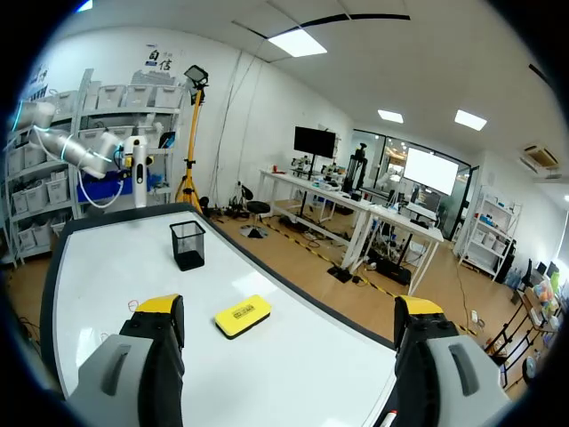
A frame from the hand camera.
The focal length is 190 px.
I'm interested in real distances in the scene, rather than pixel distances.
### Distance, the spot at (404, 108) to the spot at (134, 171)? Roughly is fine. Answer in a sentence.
They're about 442 centimetres apart.

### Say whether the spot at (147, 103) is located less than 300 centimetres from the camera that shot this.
Yes

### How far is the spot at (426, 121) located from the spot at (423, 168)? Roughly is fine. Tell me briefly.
Around 278 centimetres, point to point.

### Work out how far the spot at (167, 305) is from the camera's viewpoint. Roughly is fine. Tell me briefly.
Around 7 centimetres.

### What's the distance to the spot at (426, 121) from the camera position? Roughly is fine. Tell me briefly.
Somewhere near 301 centimetres.

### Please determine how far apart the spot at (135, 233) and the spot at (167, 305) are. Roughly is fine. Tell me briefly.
~61 centimetres

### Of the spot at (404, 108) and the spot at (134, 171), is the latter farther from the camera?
No

